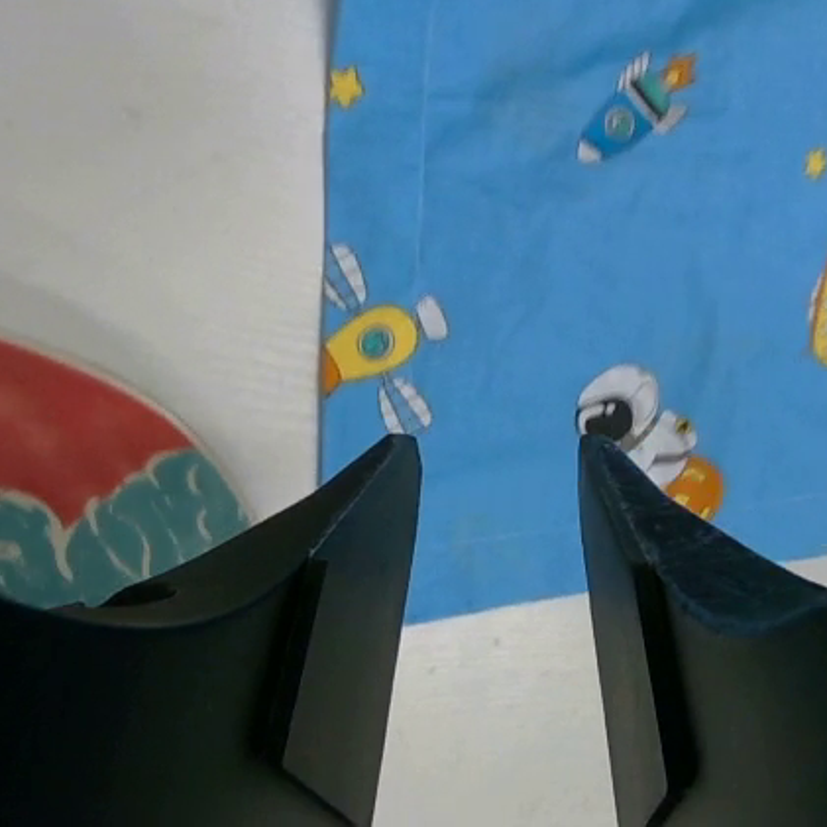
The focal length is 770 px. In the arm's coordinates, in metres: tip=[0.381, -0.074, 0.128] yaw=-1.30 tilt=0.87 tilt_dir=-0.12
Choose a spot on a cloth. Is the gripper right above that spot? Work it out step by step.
Cloth: at (747, 183)
Where the gripper would land: (365, 383)
Error right in the image ≈ 0.152 m
Error up in the image ≈ 0.070 m
Image right, in the arm's axes = (cos(yaw), sin(yaw)) = (cos(-1.30), sin(-1.30)) = (0.267, -0.964)
Image up, in the arm's axes = (-sin(yaw), cos(yaw)) = (0.964, 0.267)
Move = error right × image right + error up × image up = 0.152 × (0.267, -0.964) + 0.070 × (0.964, 0.267) = (0.108, -0.128) m
Goal = tip + move = (0.381, -0.074) + (0.108, -0.128) = (0.489, -0.202) m
Distance to move = √(0.108² + (-0.128)²) = 0.167 m
Lined up (within 0.02 m)? 0.167 ≥ 0.02, so no
